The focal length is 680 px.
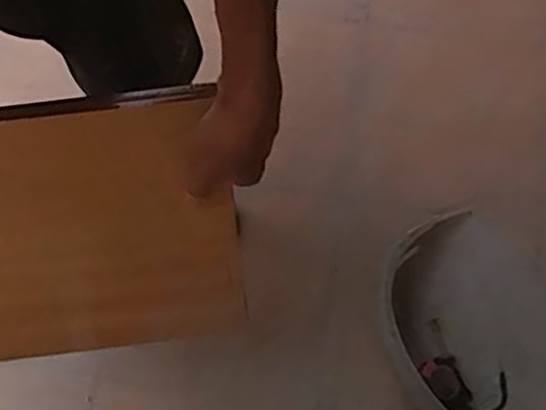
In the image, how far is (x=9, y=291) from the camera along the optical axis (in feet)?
2.38

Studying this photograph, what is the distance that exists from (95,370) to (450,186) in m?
0.79

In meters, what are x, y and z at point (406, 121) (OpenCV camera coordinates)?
(0.283, -0.178, 1.446)

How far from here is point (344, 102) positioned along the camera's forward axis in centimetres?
143.7

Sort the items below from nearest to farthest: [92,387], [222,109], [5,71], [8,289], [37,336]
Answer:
[222,109] → [8,289] → [37,336] → [92,387] → [5,71]

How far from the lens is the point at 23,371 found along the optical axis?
48.25 inches

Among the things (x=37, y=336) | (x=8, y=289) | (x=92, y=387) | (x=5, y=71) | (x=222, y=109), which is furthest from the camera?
(x=5, y=71)

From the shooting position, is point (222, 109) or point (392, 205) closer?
point (222, 109)

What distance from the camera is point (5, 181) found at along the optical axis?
626 millimetres

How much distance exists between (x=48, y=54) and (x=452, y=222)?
0.88 m

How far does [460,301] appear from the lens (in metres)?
1.31

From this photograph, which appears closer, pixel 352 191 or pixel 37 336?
pixel 37 336

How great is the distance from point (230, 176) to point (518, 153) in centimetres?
108.6

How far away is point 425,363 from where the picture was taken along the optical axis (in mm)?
1220

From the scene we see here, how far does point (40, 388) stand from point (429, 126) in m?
0.93

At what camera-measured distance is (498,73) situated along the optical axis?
4.934 feet

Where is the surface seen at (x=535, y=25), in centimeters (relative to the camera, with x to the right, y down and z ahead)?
(59.8, -41.0, 154.8)

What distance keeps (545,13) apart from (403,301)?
0.78 metres

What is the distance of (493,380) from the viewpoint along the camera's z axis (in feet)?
4.06

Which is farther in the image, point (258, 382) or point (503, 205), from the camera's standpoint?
point (503, 205)

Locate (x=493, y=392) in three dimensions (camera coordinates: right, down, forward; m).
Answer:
(0.397, 0.335, 1.227)

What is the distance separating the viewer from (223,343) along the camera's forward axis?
4.187ft

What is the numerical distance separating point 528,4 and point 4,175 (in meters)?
1.33
